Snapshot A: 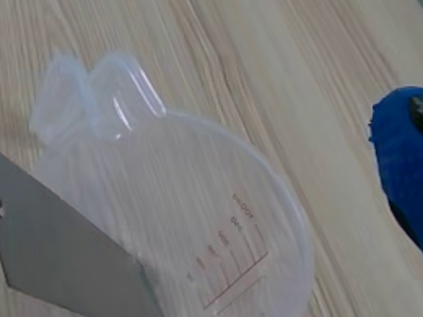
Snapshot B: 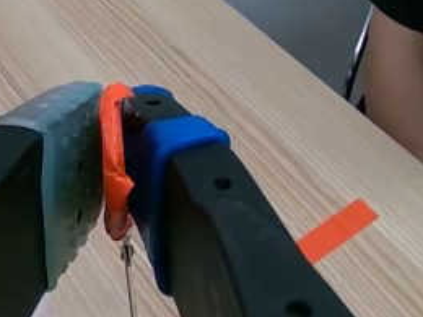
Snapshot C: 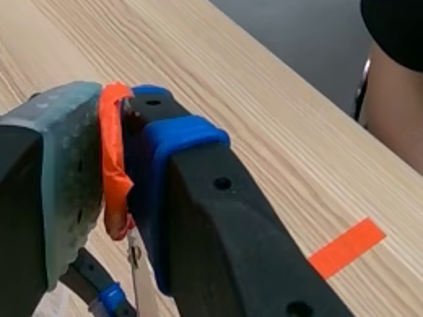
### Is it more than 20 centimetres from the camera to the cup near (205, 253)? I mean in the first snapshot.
Yes.

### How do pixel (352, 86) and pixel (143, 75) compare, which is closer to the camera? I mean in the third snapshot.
Pixel (143, 75).

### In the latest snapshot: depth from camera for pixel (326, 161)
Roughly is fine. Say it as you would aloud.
Fifty-two centimetres.

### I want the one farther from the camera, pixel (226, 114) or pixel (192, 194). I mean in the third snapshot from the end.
Pixel (226, 114).

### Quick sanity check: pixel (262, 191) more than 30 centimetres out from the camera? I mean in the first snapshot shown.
No.

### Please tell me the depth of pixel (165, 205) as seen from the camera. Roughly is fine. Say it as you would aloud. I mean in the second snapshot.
Eleven centimetres.

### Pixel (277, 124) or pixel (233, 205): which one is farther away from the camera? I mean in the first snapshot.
Pixel (277, 124).

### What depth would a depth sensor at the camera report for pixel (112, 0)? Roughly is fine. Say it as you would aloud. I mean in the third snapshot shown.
Sixty-five centimetres.

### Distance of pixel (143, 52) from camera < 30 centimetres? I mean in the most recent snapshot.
No.

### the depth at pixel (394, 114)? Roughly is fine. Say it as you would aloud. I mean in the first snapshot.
Eleven centimetres.

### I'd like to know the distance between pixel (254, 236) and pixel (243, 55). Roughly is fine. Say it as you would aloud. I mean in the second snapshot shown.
Fifty centimetres.

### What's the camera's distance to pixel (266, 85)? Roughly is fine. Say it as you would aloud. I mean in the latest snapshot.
Fifty-eight centimetres.

